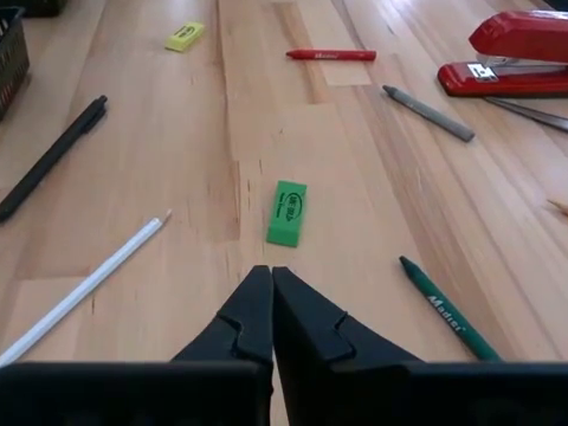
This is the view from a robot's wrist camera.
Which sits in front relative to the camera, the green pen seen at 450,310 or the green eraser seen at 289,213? The green pen
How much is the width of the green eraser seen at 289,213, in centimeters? Approx. 2.1 centimeters
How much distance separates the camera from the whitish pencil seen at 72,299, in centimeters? Approx. 21.7 centimeters
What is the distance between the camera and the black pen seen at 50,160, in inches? Approx. 11.2 inches
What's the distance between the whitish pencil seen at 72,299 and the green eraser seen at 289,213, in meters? Approx. 0.140 meters
